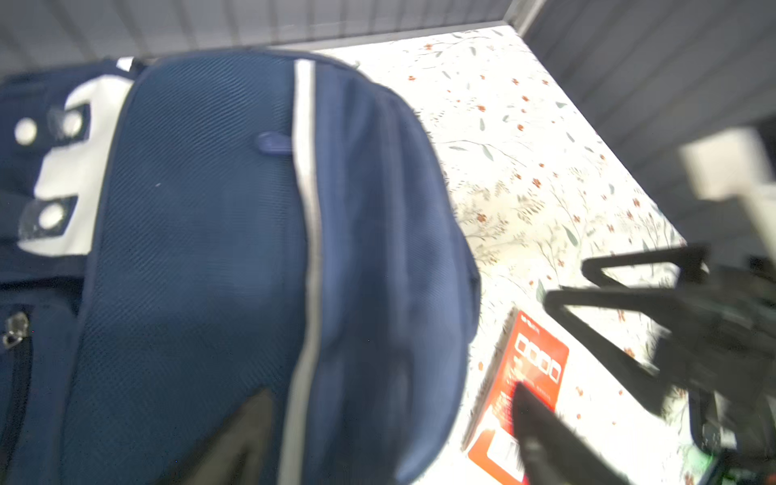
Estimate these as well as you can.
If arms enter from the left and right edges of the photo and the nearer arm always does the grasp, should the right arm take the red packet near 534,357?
Yes
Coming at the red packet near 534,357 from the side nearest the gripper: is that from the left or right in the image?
Left
